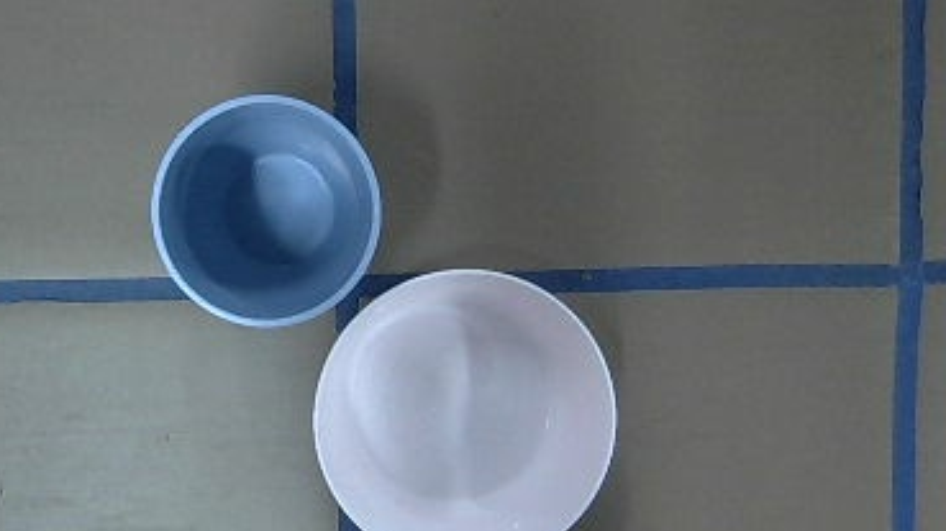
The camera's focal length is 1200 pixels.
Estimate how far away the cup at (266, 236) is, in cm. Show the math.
True span ≈ 9.0 cm
Edge pixels: (266, 96), (266, 327)
Span in the image = 327 - 96 = 231 px
Distance from the camera = focal length × true span / span in the image = 1200 × 9.0 / 231 = 46.8 cm
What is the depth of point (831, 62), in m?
0.502
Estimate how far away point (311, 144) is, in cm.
49.5
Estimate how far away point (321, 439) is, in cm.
48.1
